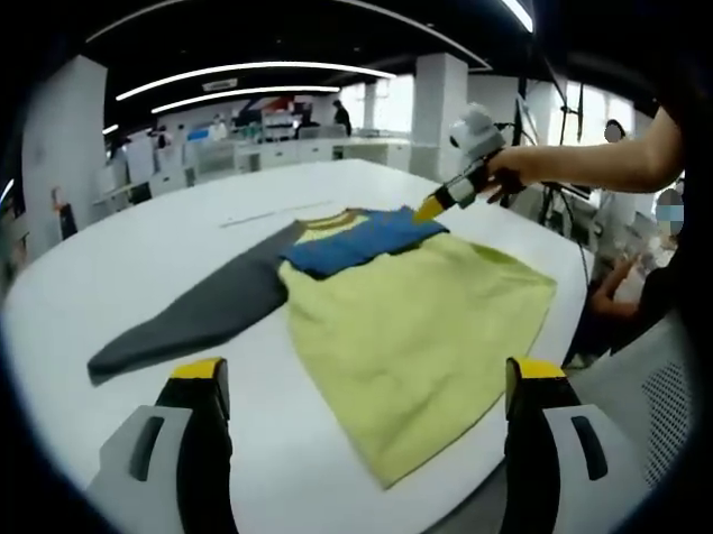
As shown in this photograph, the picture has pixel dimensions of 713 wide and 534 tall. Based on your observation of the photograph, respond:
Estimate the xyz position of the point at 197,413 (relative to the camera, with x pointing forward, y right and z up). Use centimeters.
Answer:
(5.5, -5.3, -4.9)

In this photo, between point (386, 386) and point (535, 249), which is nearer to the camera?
point (386, 386)

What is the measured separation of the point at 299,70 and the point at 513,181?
6636mm

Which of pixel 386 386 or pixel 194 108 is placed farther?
pixel 194 108

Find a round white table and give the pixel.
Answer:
(131, 255)

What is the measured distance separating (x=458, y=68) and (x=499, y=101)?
1071 mm

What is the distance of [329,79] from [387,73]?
1.861 metres

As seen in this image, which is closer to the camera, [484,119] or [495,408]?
[495,408]

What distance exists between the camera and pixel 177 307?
0.802 feet

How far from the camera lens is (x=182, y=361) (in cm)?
18.5

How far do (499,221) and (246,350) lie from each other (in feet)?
1.968

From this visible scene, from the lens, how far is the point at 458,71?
10.145 ft

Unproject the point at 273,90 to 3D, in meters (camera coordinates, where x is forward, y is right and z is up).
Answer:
(4.936, -2.351, 4.822)

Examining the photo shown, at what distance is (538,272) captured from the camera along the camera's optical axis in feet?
1.051

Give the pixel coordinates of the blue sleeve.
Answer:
[356,238]

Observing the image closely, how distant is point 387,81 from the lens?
15.387 feet

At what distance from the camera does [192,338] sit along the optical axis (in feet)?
0.680

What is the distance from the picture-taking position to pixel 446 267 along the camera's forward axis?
0.337m

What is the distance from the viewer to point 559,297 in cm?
27.3
